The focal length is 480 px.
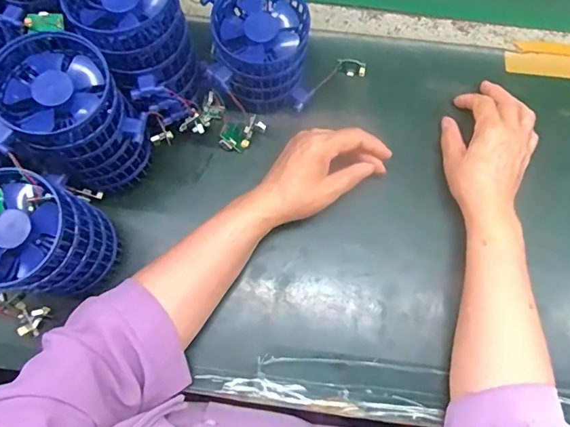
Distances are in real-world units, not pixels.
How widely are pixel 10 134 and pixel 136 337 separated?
186 mm

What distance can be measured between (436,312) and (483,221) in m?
0.100

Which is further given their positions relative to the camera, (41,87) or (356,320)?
(356,320)

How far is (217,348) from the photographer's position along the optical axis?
465mm

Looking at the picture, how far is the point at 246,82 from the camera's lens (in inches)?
17.94

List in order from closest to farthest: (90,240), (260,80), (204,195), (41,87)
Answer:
(41,87), (90,240), (260,80), (204,195)

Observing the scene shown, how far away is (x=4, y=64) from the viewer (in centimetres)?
38.6

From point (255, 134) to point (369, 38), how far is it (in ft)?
0.549

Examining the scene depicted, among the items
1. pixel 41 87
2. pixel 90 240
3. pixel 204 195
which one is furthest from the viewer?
pixel 204 195

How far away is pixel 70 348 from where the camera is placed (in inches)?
15.16

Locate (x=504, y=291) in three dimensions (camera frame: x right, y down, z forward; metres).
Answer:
(0.192, 0.069, 0.418)

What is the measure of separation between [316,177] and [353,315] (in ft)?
0.463

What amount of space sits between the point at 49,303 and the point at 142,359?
12.7 centimetres

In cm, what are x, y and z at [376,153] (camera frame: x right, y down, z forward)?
(8.8, -5.8, 46.5)

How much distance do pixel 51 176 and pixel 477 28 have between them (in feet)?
1.547

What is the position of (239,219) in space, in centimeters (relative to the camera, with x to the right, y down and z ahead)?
(-4.2, 0.5, 44.3)

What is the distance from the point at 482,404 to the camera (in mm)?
399

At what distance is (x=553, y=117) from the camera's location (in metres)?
0.516

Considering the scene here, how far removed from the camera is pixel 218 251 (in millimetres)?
438

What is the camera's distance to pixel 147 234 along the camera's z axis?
0.504 metres

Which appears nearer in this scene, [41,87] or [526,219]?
[41,87]

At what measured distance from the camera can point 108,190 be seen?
0.484m
